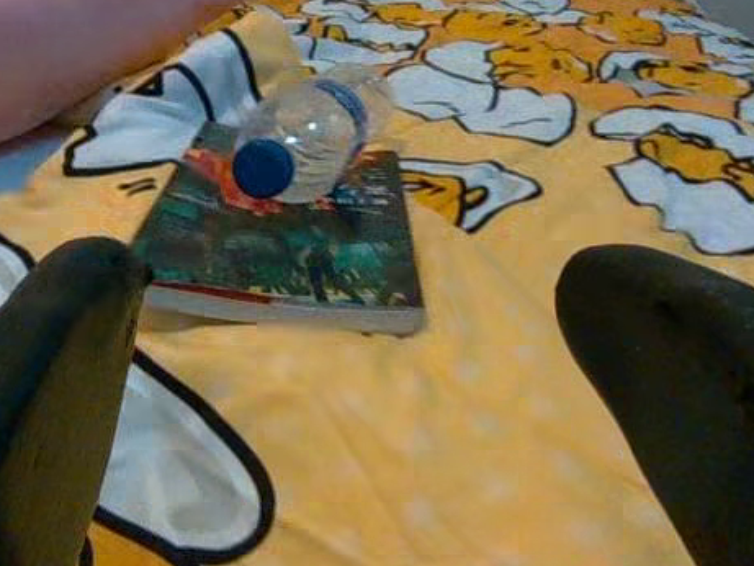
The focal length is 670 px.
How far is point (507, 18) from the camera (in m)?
0.911
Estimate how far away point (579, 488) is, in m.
0.243
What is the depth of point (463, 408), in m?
0.270
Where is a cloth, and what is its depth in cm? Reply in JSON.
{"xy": [296, 467], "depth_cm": 25.5}
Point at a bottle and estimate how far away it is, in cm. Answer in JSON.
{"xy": [306, 131], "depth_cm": 35.4}
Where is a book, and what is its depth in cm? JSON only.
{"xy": [231, 256], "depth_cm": 33.5}
